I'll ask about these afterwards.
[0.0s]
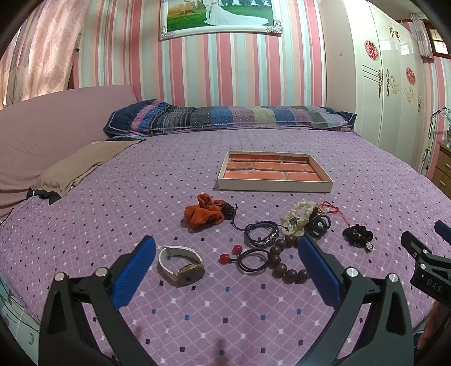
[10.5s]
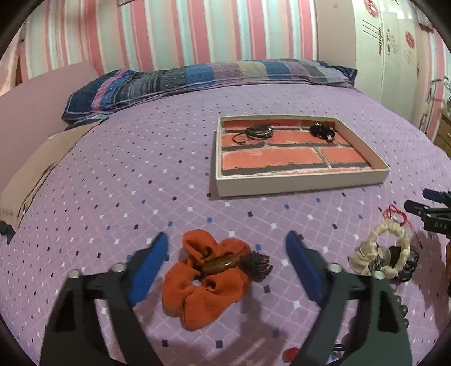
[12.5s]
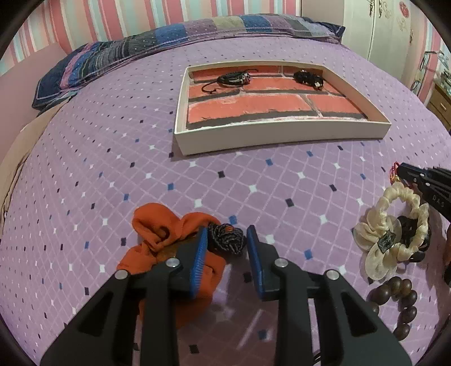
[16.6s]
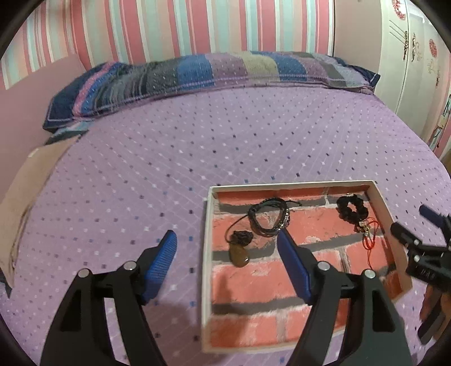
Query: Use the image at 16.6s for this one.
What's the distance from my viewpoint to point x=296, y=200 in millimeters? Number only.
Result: 290
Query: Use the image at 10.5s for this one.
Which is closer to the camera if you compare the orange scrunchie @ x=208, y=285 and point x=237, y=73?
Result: orange scrunchie @ x=208, y=285
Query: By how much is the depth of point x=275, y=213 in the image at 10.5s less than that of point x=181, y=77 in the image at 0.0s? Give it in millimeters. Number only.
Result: 1401
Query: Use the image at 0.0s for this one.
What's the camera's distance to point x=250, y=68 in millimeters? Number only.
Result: 1571
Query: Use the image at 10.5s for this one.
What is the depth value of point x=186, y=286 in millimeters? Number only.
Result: 128
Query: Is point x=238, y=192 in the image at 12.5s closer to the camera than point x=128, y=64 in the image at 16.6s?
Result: yes
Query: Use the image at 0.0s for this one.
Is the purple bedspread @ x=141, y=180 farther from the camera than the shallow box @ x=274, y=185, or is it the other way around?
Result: purple bedspread
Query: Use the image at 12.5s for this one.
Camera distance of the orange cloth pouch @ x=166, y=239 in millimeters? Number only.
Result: 112
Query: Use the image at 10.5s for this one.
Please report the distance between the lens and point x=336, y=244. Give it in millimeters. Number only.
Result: 174
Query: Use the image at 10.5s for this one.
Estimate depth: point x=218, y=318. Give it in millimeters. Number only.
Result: 130
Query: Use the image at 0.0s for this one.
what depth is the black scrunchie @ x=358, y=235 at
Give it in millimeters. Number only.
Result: 259
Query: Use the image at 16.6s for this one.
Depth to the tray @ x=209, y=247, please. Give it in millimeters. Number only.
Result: 227
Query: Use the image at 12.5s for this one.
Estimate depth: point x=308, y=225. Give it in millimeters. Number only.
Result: 138
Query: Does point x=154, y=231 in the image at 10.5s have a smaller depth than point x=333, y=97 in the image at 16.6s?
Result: yes
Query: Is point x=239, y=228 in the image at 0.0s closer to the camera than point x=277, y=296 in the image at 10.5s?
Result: no
